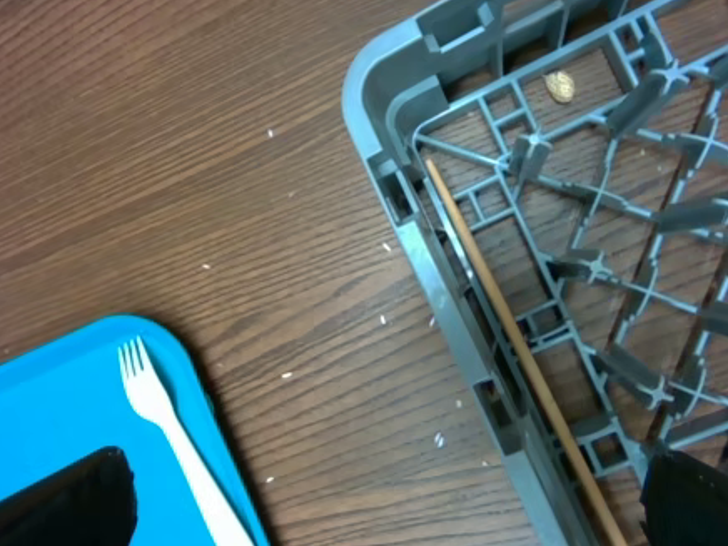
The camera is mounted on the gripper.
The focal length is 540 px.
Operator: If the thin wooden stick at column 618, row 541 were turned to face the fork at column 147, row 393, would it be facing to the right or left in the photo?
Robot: left
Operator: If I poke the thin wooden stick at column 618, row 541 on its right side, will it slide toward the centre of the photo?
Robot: yes
